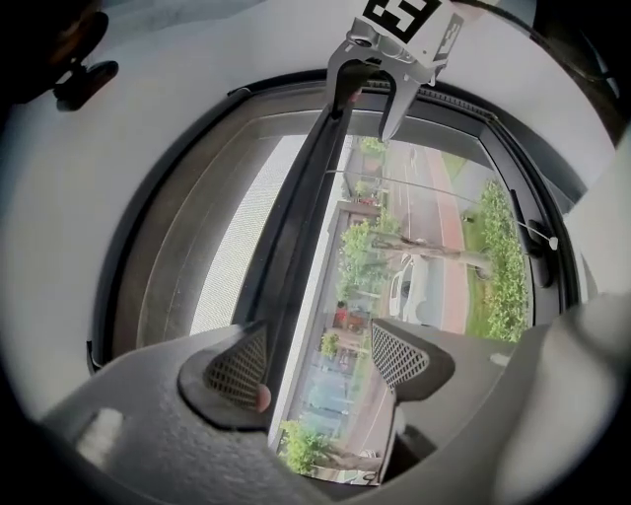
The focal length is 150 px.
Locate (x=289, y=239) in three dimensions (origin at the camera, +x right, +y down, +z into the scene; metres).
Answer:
(-0.023, -0.007, 0.120)

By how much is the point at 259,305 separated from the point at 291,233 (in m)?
0.06

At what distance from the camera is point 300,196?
0.13 metres

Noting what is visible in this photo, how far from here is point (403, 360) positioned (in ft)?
0.23

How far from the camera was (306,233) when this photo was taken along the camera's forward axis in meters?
0.12

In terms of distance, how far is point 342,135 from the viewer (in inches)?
6.29

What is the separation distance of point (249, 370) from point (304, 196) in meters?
0.14

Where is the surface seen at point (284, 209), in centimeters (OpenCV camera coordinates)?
(-2.8, -3.3, 12.2)

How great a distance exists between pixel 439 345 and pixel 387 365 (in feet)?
0.16

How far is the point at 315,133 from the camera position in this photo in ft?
0.48

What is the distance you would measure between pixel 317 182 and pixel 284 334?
136 millimetres

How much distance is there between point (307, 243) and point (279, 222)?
0.03 meters

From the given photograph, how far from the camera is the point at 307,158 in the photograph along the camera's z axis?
13.7cm

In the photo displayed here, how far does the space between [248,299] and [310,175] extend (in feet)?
0.40

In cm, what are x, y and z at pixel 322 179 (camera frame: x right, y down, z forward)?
(0.5, -6.8, 13.8)

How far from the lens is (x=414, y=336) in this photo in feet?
0.24

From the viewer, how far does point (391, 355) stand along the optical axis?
8.5 centimetres

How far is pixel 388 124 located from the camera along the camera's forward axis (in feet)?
0.44
